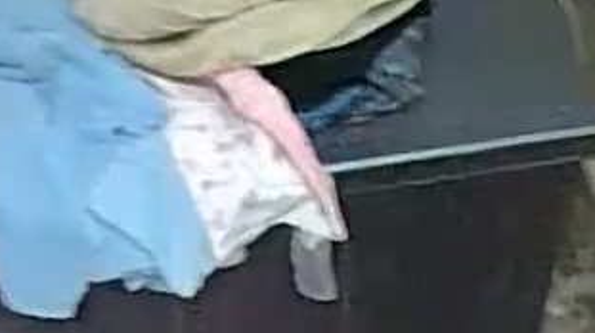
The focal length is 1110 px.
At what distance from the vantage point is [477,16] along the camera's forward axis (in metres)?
1.107

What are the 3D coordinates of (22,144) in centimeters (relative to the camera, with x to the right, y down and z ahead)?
(-22.5, -1.8, 91.4)

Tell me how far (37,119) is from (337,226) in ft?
0.863

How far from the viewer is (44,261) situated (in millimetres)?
865

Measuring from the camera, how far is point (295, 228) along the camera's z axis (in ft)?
3.024

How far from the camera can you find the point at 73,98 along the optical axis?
91.4 centimetres

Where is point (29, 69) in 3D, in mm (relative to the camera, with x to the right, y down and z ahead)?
(-226, -82, 940)

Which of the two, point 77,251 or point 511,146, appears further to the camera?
point 511,146

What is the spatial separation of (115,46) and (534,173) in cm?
38.3

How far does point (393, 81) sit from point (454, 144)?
0.076m

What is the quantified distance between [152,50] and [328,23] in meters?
0.150

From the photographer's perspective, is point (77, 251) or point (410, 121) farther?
point (410, 121)

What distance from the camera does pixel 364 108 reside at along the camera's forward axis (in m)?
0.956

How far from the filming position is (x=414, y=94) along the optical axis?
0.982 meters

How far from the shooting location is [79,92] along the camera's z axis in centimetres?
91.2

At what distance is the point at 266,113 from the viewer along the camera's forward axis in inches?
36.09

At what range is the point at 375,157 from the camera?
935 mm

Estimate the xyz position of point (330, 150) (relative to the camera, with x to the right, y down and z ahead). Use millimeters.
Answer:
(28, -14, 954)

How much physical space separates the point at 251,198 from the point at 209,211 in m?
0.038

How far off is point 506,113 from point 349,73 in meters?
0.149
